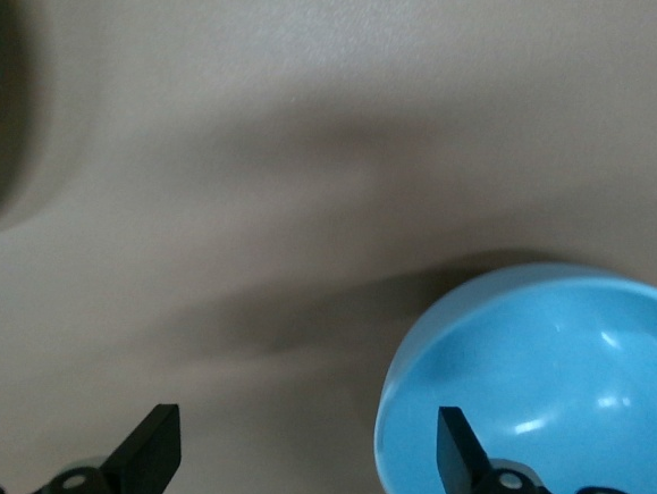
1. Estimate depth: the blue bowl at <562, 394>. [cm] No need to be exact. Answer in JSON.
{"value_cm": 20}
2. Taking 24 cm as the threshold, is the spot at pixel <295, 45> beyond it from the camera? Answer in JSON.
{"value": false}
3. The spot at pixel <210, 235> closer than the spot at pixel <274, 461>? Answer in JSON.
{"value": true}
4. How far apart are the spot at pixel <210, 235> and the blue bowl at <562, 394> in real space, point to point? [cm] No need to be exact. Answer in JSON.
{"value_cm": 18}
